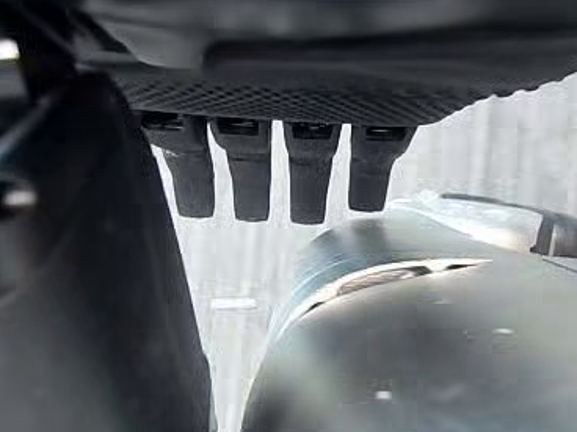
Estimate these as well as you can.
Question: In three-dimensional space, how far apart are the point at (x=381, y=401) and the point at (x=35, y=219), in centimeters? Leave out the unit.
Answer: 5.8

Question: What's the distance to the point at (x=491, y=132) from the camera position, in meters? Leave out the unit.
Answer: 0.570

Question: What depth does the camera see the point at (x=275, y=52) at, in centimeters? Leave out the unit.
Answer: 6.3

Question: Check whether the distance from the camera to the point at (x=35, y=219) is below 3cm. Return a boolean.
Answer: False

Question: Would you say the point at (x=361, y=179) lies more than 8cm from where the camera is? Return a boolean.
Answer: True

